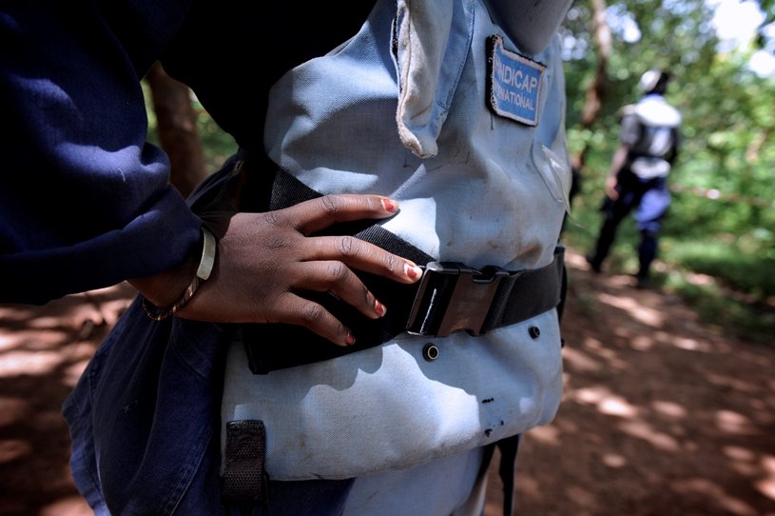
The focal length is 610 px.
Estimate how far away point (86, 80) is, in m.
0.328
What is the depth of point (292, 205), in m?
0.418
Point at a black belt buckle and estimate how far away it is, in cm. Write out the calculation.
Location: (454, 299)
Opposite edges: (406, 326), (507, 270)
Size in the image = sqrt((507 - 406)**2 + (326 - 270)**2) = 115 px
True size ~ 8.1 cm
Depth = focal length * true size / size in the image = 610 * 8.1 / 115 = 43.0 cm
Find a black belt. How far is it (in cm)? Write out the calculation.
Location: (404, 303)
Opposite edges: (239, 326), (561, 294)
Size in the image = sqrt((561 - 239)**2 + (326 - 294)**2) = 324 px
True size ~ 22.7 cm
Depth = focal length * true size / size in the image = 610 * 22.7 / 324 = 42.7 cm
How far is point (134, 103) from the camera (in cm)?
35.2
